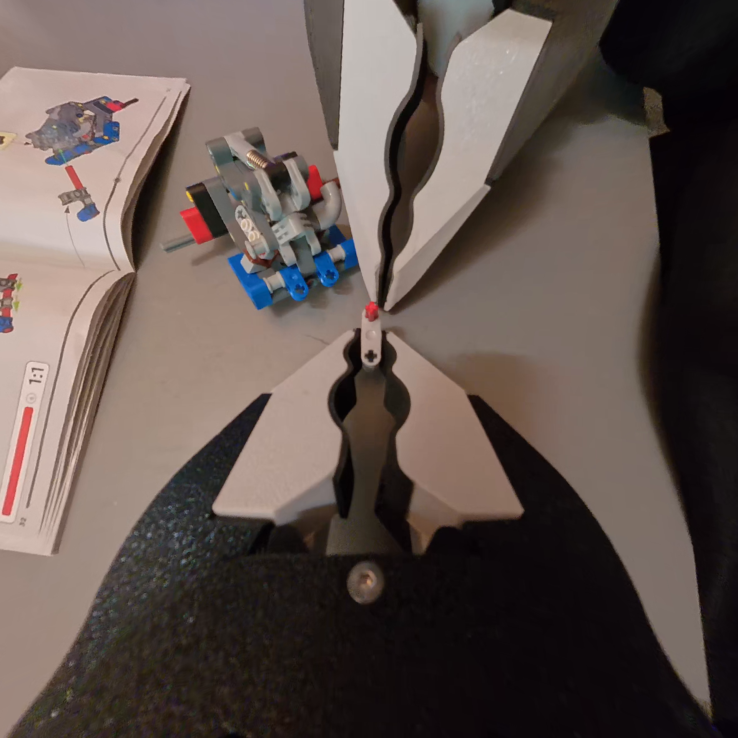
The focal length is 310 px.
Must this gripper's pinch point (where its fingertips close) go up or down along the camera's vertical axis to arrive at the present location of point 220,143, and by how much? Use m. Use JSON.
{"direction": "up", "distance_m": 0.082}

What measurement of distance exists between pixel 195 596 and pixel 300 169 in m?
0.128

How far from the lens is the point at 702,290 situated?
0.443 feet

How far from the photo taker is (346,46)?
100 millimetres

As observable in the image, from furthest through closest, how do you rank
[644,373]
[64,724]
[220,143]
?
1. [644,373]
2. [220,143]
3. [64,724]

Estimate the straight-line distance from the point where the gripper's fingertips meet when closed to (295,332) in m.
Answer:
0.038

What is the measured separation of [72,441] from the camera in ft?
0.465

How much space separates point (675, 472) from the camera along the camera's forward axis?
14.4cm

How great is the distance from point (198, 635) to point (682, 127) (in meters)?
0.307

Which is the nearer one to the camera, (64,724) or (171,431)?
(64,724)

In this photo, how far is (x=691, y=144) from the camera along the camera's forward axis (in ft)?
0.558

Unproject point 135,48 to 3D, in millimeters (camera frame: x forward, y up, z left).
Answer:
(198, 205, 150)

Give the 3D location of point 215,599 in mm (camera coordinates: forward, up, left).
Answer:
(48, -36, 24)

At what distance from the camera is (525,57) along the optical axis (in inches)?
3.57

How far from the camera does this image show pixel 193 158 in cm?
18.0

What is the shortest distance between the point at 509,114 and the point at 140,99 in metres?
0.216

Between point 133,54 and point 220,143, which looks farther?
point 133,54

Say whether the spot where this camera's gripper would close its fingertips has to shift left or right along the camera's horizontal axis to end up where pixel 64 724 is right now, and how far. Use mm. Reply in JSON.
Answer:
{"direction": "left", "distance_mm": 38}

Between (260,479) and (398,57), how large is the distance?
5.17 inches

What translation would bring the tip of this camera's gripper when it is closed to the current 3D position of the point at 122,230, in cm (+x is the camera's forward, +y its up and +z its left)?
(0.2, 5.5, 12.3)

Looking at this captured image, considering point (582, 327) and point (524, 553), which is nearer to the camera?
point (524, 553)

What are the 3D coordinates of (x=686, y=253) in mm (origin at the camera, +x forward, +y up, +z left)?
(147, 55, -151)

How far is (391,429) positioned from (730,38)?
24.3 centimetres

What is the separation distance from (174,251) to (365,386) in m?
0.127

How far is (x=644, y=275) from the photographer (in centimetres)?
16.5

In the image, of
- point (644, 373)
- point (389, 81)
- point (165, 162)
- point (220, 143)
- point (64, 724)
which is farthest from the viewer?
point (165, 162)

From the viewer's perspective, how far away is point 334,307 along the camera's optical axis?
6.35 inches
